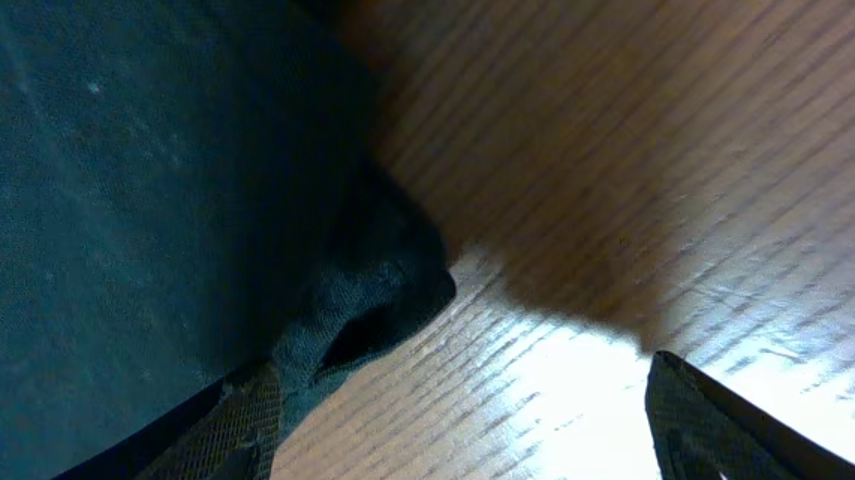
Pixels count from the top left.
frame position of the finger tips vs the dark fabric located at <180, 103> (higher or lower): lower
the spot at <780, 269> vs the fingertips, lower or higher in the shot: higher
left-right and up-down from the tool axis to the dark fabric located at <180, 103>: left 5.8 cm; up 5.1 cm
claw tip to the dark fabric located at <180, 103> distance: 8.2 cm
